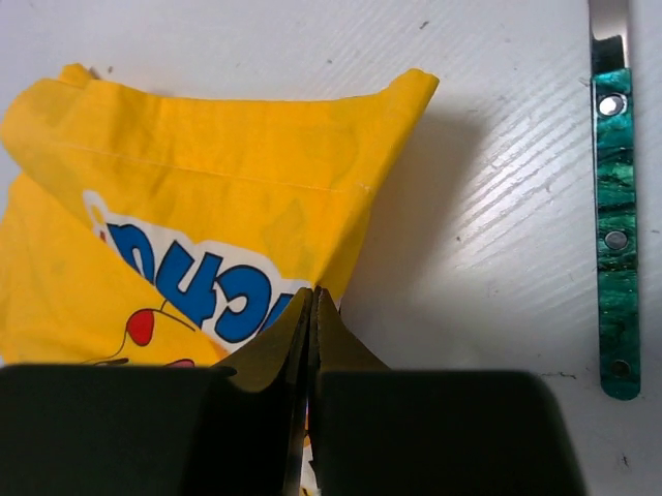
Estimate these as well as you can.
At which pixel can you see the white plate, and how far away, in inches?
I don't see a white plate.

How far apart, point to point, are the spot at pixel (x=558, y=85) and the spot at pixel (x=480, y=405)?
Close to 6.4 in.

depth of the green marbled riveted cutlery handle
Looks like 5.5 in.

